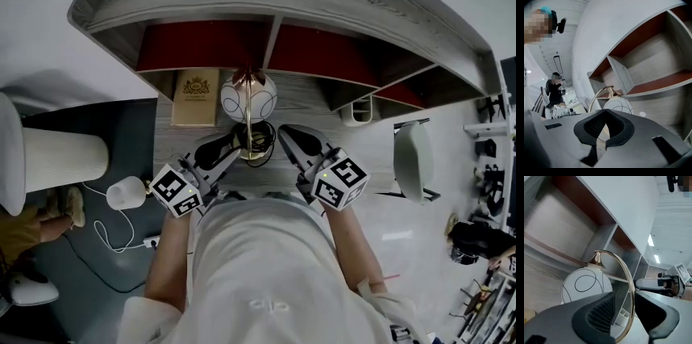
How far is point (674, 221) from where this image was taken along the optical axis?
143.2 centimetres

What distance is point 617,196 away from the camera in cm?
42.7

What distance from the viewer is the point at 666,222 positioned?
1627mm

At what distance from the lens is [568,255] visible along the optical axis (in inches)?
12.91

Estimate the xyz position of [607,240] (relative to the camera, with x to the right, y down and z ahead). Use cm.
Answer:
(-0.3, -7.6, 28.2)

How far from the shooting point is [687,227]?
1279 millimetres

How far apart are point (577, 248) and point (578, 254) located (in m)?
0.029

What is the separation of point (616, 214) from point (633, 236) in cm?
29.1

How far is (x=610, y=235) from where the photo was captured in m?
0.284

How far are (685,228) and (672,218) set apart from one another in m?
0.570

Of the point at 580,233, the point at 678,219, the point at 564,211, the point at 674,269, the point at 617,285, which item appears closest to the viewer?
the point at 674,269

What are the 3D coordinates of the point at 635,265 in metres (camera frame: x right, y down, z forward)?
(0.197, 0.043, 0.499)

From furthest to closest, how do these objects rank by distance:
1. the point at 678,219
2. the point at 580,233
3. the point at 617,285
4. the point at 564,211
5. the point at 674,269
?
the point at 678,219 > the point at 617,285 > the point at 580,233 > the point at 564,211 > the point at 674,269

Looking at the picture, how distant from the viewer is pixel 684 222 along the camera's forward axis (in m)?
1.224

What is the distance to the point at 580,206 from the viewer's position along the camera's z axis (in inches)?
11.10

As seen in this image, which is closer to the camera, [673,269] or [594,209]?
[673,269]

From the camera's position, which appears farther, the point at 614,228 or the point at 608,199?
the point at 608,199

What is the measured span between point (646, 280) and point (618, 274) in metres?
0.391

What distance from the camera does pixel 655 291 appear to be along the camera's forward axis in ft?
0.559

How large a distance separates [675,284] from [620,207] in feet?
1.893

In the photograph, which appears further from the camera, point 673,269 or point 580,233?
point 580,233

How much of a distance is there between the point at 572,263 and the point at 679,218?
8.307ft

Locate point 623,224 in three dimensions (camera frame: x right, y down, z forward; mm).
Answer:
(111, -281, 532)
